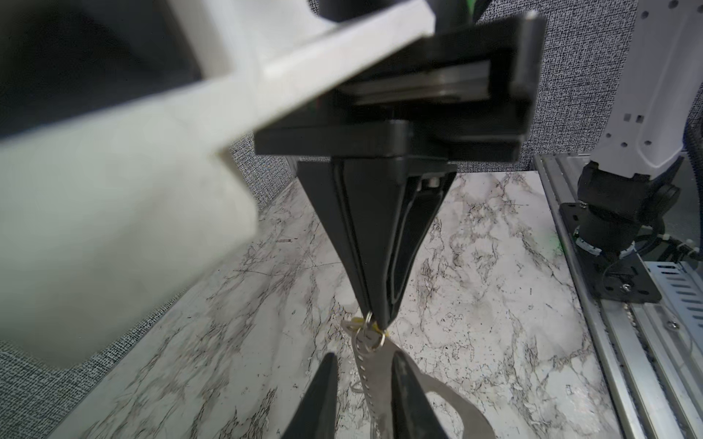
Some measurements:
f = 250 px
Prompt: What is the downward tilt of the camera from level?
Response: 35 deg.

